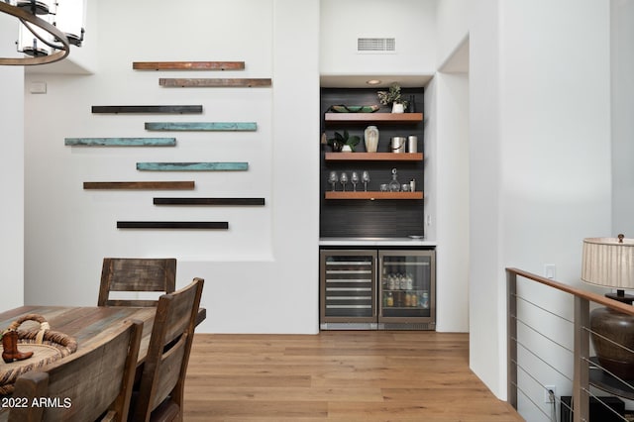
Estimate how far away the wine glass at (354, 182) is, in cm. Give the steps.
Endpoints: (354, 171), (354, 191)
Physical size: about 21.9 cm
Size in the image = 191 - 171 = 20 px
Focal length: about 420 px
Distance from the camera = focal length * physical size / size in the image = 420 * 21.9 / 20 = 459.9 cm
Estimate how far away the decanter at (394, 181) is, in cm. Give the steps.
Endpoints: (394, 167), (394, 191)
Physical size: about 26.4 cm
Size in the image = 191 - 167 = 24 px
Distance from the camera = focal length * physical size / size in the image = 420 * 26.4 / 24 = 462.0 cm
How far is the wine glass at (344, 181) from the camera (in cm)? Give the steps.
Endpoints: (343, 171), (343, 191)
Physical size: about 21.0 cm
Size in the image = 191 - 171 = 20 px
Distance from the camera = focal length * physical size / size in the image = 420 * 21.0 / 20 = 441.0 cm
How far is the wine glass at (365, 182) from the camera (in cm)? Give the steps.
Endpoints: (364, 171), (367, 191)
Physical size: about 22.1 cm
Size in the image = sqrt((367 - 364)^2 + (191 - 171)^2) = 20 px
Distance from the camera = focal length * physical size / size in the image = 420 * 22.1 / 20 = 464.1 cm
